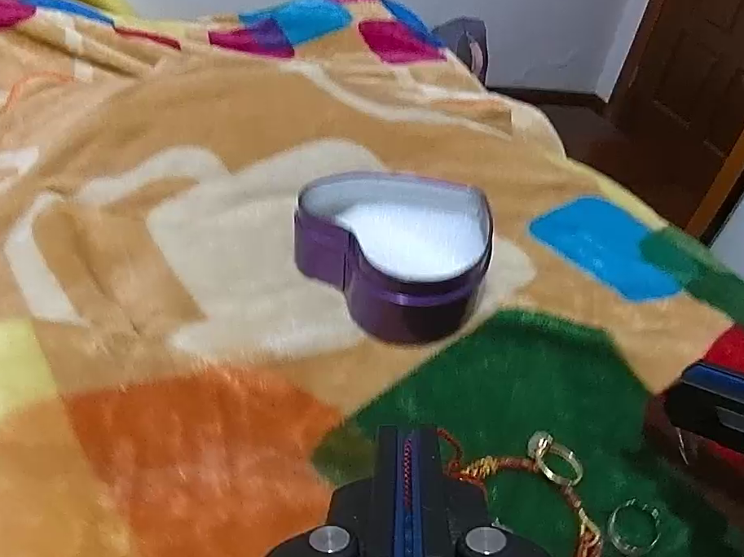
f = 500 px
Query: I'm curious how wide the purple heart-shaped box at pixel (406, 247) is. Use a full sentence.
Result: Width-wise, the purple heart-shaped box at pixel (406, 247) comes in at 9.1 centimeters.
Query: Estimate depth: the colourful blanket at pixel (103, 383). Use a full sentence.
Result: From the viewpoint of this photo, the colourful blanket at pixel (103, 383) is 14.4 centimeters away.
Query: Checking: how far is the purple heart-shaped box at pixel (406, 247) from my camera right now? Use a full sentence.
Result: The range from the camera to the purple heart-shaped box at pixel (406, 247) is 23.4 centimeters.
